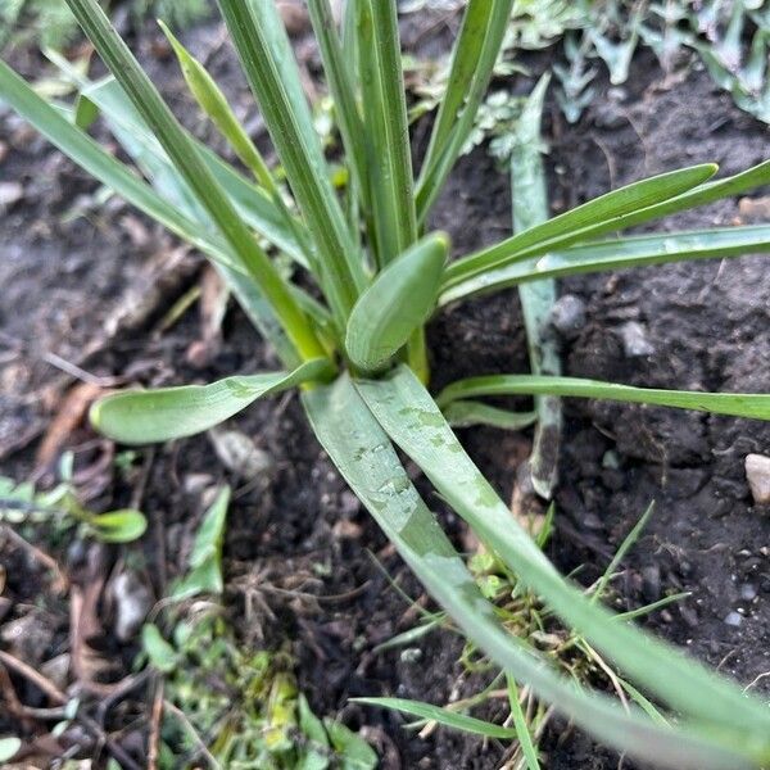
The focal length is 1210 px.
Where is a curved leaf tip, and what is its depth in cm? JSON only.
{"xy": [397, 303], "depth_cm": 27.0}
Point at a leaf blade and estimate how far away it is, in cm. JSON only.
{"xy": [579, 222], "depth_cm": 31.8}
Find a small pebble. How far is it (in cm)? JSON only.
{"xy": [130, 605], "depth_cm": 40.2}
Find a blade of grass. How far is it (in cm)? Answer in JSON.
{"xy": [538, 290], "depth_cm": 38.3}
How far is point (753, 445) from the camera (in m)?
0.343
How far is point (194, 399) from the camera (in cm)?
31.7
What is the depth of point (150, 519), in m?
0.420
